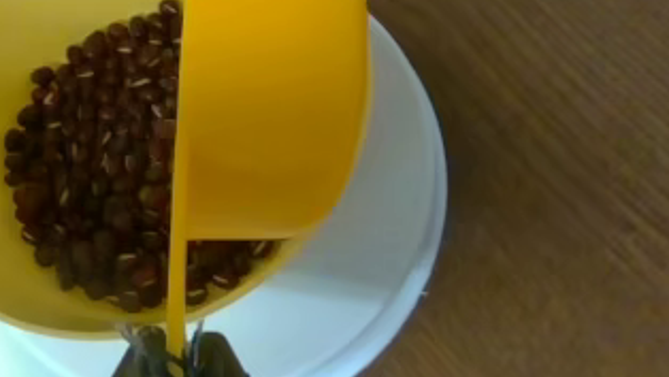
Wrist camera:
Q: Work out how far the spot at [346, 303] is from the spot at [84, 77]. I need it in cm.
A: 10.1 cm
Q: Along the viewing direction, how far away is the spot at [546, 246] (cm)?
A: 23.3 cm
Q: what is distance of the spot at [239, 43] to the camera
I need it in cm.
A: 9.8 cm
